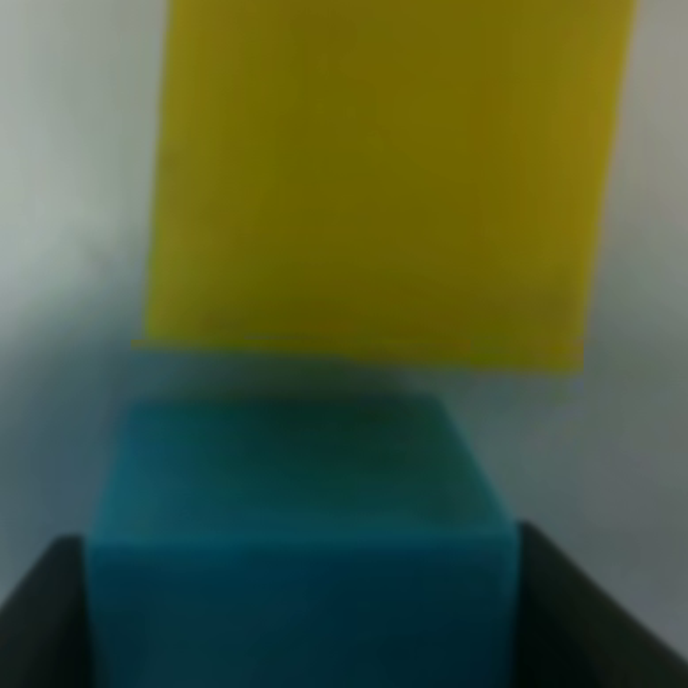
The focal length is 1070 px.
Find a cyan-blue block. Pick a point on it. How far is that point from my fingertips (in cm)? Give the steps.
Where the fingertips would meet: pixel (270, 581), depth: about 12.0 cm
Cyan-blue block: pixel (305, 563), depth: about 10.7 cm
Forward = object depth - fingertip depth = 10.7 - 12.0 = -1.3 cm
Right of the fingertips: about 0.3 cm
Down from the fingertips: about -0.5 cm
Total distance = sqrt(forward^2 + right^2 + down^2) = sqrt((-1.3)^2 + 0.3^2 + (-0.5)^2) = 1.4 cm
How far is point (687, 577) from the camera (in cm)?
10.3
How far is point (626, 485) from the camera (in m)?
0.140
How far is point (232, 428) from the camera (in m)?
0.132
